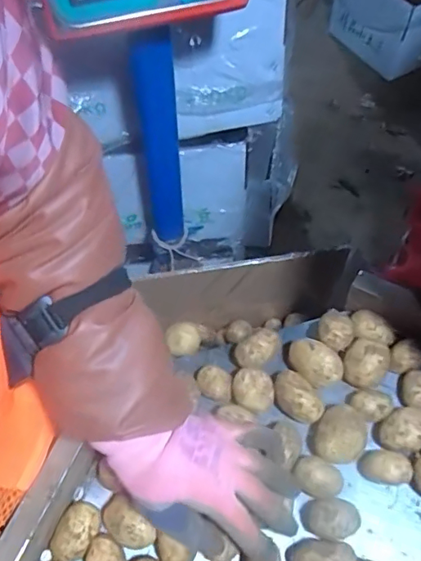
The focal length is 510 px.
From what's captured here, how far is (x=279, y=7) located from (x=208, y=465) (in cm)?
68.6

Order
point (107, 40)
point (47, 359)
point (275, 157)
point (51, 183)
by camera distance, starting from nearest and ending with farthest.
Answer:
point (51, 183) → point (47, 359) → point (107, 40) → point (275, 157)

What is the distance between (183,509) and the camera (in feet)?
1.31

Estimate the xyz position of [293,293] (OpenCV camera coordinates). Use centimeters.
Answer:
(13.1, 2.0, 81.2)

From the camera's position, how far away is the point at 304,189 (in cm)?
156.0

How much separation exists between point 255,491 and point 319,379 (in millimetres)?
143

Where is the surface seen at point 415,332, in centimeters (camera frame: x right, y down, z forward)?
(21.4, 5.4, 54.5)

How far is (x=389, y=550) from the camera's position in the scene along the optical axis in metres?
0.47

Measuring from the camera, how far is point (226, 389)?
0.52 metres

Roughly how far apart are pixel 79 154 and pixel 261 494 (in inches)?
12.07

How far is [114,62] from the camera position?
0.77 meters

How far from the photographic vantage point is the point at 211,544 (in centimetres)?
42.3

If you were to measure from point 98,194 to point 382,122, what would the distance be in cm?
166.1

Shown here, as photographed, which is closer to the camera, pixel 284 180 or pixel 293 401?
pixel 293 401

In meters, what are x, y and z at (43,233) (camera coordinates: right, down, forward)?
(-0.115, -0.032, 0.344)

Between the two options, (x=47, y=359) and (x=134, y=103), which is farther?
(x=134, y=103)

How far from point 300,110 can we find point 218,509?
1.53m

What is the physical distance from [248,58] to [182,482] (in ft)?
2.25

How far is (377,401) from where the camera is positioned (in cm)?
50.7

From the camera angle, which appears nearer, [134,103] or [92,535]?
[92,535]

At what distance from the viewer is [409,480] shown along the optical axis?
478 mm

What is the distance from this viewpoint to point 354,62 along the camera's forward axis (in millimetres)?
1916

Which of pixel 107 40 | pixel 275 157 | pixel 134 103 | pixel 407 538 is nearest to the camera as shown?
pixel 407 538
